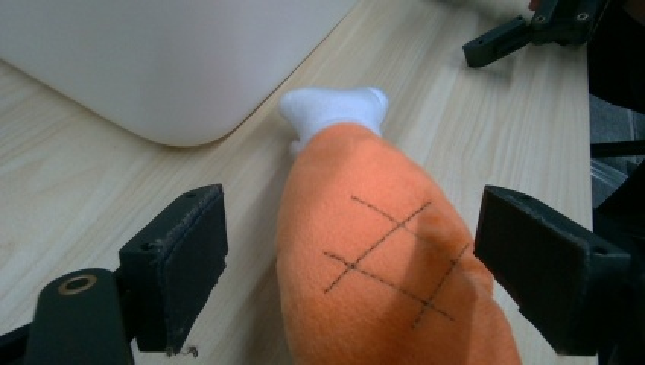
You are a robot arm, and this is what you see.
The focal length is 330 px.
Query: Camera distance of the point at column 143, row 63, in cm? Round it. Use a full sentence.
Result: The z-distance from the camera to the point at column 143, row 63 is 11 cm.
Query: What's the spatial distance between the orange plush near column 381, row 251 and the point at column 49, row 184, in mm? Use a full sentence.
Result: Measured point to point, the orange plush near column 381, row 251 and the point at column 49, row 184 are 138 mm apart.
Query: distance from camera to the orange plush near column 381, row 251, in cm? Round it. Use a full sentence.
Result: The orange plush near column 381, row 251 appears at a camera distance of 10 cm.
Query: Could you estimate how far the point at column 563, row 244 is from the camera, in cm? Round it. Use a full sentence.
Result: From the lens, the point at column 563, row 244 is about 7 cm away.
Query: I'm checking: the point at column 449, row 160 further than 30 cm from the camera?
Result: No.
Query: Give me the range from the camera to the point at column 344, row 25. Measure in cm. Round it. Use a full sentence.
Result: The distance between the lens and the point at column 344, row 25 is 24 cm.
